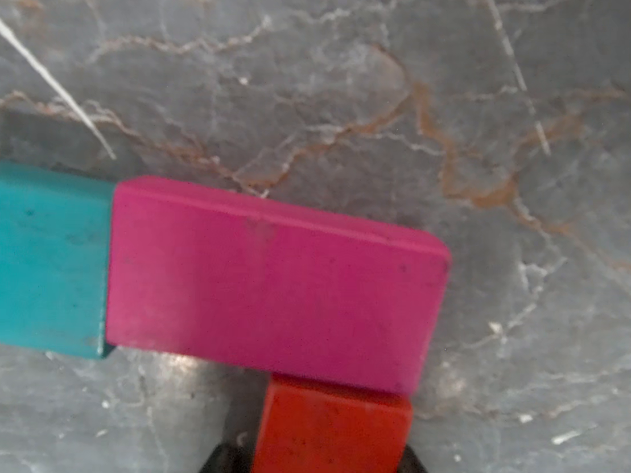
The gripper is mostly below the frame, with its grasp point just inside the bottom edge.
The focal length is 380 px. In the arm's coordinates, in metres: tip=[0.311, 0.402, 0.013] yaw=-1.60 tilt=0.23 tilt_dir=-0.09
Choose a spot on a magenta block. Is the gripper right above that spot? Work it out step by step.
Magenta block: at (271, 283)
Where the gripper would land: (324, 460)
Offset right in the image ≈ -0.010 m
Offset up in the image ≈ 0.048 m
Image right, in the arm's axes = (cos(yaw), sin(yaw)) = (cos(-1.60), sin(-1.60)) = (-0.029, -1.000)
Image up, in the arm's axes = (-sin(yaw), cos(yaw)) = (1.000, -0.029)
Move = offset right × image right + offset up × image up = -0.010 × (-0.029, -1.000) + 0.048 × (1.000, -0.029) = (0.048, 0.009) m
Goal = tip + move = (0.311, 0.402) + (0.048, 0.009) = (0.359, 0.411) m
Length of the move = √(0.048² + 0.009²) = 0.049 m
Lined up (within 0.02 m)? 0.049 ≥ 0.02, so no
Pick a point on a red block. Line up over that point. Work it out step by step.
Red block: at (324, 468)
Where the gripper would land: (324, 460)
Offset right in the image ≈ 0.000 m
Offset up in the image ≈ 0.012 m (as if seen from straight overhead; perspective puts the point's pixel below the landing spot)
Image right, in the arm's axes = (cos(yaw), sin(yaw)) = (cos(-1.60), sin(-1.60)) = (-0.029, -1.000)
Image up, in the arm's axes = (-sin(yaw), cos(yaw)) = (1.000, -0.029)
Move = offset right × image right + offset up × image up = 0.000 × (-0.029, -1.000) + 0.012 × (1.000, -0.029) = (0.012, 0.000) m
Goal = tip + move = (0.311, 0.402) + (0.012, 0.000) = (0.323, 0.402) m
Length of the move = √(0.012² + 0.000²) = 0.012 m
Lined up to begin with (within 0.02 m)? 0.012 < 0.02, so yes
